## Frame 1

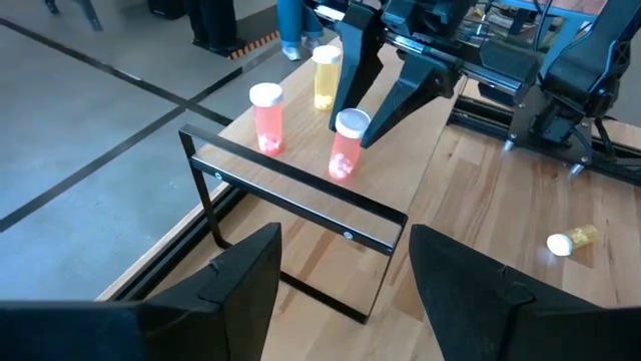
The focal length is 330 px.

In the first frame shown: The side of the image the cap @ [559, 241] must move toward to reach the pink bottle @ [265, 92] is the left.
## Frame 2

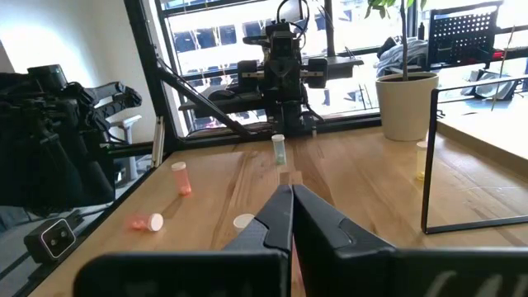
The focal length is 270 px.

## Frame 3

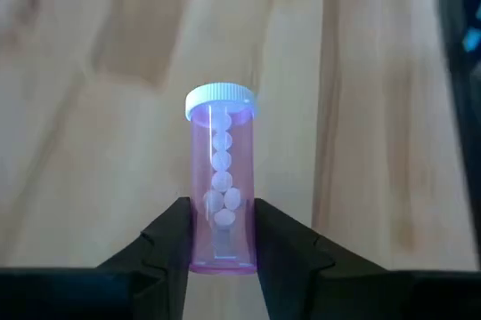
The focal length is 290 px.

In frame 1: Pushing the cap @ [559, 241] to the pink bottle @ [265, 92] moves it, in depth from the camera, closer
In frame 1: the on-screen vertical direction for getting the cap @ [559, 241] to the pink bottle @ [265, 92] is up
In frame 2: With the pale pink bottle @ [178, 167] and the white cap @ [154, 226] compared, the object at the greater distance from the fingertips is the pale pink bottle.
